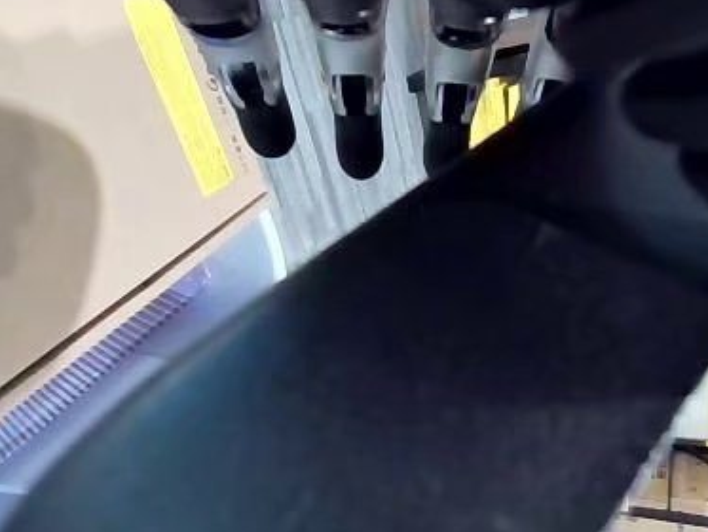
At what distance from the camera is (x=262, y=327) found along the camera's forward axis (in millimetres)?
85

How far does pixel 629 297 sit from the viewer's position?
73 mm

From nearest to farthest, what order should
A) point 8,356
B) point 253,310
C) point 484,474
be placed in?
point 484,474, point 253,310, point 8,356

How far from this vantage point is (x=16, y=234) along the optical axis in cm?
27.5

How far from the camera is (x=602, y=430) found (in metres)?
0.07

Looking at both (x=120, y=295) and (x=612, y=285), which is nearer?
(x=612, y=285)

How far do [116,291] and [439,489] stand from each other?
0.28m

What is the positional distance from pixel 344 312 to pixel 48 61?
0.28 meters

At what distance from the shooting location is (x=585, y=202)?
81mm

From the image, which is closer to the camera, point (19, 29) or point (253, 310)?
point (253, 310)

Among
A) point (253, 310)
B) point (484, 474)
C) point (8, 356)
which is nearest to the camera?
point (484, 474)

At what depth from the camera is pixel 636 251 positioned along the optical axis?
77mm

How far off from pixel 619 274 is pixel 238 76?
0.09 metres

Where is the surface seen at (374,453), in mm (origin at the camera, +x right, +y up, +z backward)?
(3, -23, -71)

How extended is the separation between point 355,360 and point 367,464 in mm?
14

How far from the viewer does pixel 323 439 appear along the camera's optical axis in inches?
2.90

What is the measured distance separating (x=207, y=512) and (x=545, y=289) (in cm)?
5.1

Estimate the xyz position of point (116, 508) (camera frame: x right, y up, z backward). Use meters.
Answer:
(-0.029, -0.030, -0.073)

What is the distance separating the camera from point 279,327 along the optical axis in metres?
0.08

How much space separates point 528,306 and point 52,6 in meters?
0.31

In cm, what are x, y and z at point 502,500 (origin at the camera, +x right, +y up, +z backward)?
(1.7, -2.7, -6.4)

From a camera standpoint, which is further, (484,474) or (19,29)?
(19,29)

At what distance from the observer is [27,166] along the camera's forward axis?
28.4 cm
